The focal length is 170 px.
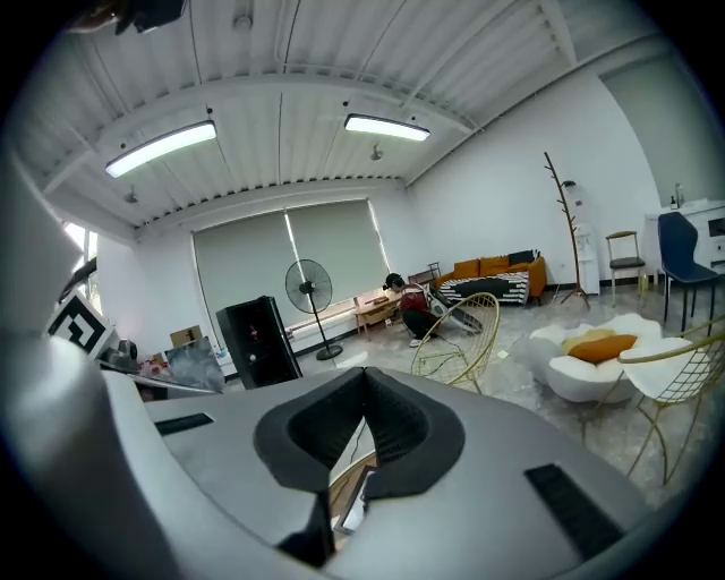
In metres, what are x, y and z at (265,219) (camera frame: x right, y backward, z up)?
(-1.734, -2.717, 1.147)

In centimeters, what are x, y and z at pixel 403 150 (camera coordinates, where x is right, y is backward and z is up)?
(70.5, -246.2, 228.9)

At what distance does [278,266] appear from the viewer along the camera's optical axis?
2.774 metres

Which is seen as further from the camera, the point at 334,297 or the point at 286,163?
the point at 334,297

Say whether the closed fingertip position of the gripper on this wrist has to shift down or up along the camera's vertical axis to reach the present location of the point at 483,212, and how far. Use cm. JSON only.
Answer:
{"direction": "up", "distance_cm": 119.3}

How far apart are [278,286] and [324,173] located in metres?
2.112

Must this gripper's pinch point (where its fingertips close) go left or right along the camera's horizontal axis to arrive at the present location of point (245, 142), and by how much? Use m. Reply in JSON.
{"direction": "left", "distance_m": 1.367}

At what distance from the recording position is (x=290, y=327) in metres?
2.779

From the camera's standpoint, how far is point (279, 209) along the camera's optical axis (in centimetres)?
274.9

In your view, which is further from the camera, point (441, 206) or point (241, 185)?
point (441, 206)

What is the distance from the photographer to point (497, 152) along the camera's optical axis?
5.682ft

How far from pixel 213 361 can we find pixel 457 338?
338.0 centimetres

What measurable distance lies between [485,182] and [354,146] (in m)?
2.092

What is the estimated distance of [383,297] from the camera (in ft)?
9.839

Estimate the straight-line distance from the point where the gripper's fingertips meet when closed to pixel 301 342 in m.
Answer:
2.883

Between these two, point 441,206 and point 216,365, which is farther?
point 441,206

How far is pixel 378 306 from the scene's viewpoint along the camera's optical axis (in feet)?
8.466

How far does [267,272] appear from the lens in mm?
2705

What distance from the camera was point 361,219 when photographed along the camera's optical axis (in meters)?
3.363

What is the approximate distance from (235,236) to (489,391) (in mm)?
3768

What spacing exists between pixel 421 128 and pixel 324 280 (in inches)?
94.59

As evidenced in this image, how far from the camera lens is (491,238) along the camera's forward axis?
2324 mm

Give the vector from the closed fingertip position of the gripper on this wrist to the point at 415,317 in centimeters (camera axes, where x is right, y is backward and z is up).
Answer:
(58.9, -172.5, -32.9)

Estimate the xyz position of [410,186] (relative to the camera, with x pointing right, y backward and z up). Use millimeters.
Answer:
(1079, -3484, 2188)

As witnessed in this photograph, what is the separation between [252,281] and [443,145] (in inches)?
159.50
